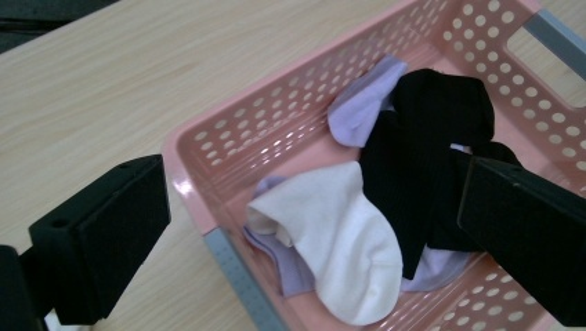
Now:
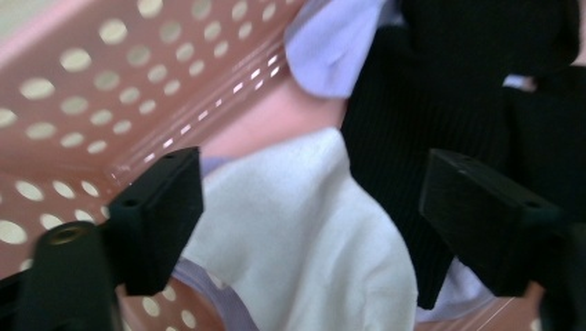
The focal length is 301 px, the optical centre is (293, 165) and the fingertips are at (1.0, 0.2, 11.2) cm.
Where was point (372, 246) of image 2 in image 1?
[375, 233]
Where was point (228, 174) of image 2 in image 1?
[299, 179]
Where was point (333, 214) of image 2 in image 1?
[352, 214]
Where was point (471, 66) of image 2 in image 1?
[431, 136]
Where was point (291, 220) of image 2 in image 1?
[332, 208]
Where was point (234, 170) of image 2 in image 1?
[302, 177]
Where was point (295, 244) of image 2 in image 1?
[332, 223]
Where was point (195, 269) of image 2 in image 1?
[268, 237]
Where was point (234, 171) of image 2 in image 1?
[302, 177]
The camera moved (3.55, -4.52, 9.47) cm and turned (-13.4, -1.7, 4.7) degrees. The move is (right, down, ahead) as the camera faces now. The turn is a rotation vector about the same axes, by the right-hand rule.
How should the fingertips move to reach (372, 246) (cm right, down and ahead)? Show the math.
Match in image 1: (375, 233)
Lens distortion: small
With the camera's turn undone = (375, 233) rotated by (13.4, 1.7, -4.7) degrees = (385, 155)
Disparity in y = 155 − 246 = -91 px
Pixels from centre = 155 − 165 = -10 px
Depth = (focal length × move down − pixels from centre × move ahead) / disparity = (301 × (-4.52) − (-10) × 9.47) / (-91) = (-1360.52 − (-94.7)) / (-91) = -1265.82 / (-91) = 13.9 cm
Right of the camera = (x − centre x) × depth / focal length = (372 − 293) × 13.9 / 301 = 3.6 cm
Down from the camera = (y − centre y) × depth / focal length = (246 − 165) × 13.9 / 301 = 3.7 cm
Offset = (right, down, depth) − fingertips = (3.6, 3.7, 13.9) − (1.0, 0.2, 11.2) = (2.6, 3.5, 2.7) cm
If I closed now, would that point be between the fingertips? no
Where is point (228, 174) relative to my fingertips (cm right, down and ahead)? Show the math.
Match in image 1: (299, 179)
Lens distortion: small
With the camera's turn undone = (299, 179) rotated by (13.4, 1.7, -4.7) degrees = (306, 107)
Disparity in x = 306 − 228 = 78 px
Pixels from centre = 306 − 293 = 13 px
Depth = (focal length × move right − pixels from centre × move ahead) / disparity = (301 × 3.55 − 13 × 9.47) / 78 = (1068.55 − 123.11) / 78 = 945.44 / 78 = 12.1 cm
Right of the camera = (x − centre x) × depth / focal length = (228 − 293) × 12.1 / 301 = -2.6 cm
Down from the camera = (y − centre y) × depth / focal length = (174 − 165) × 12.1 / 301 = 0.4 cm
Offset = (right, down, depth) − fingertips = (-2.6, 0.4, 12.1) − (1.0, 0.2, 11.2) = (-3.6, 0.2, 0.9) cm
If I closed now, would that point be between the fingertips? maybe
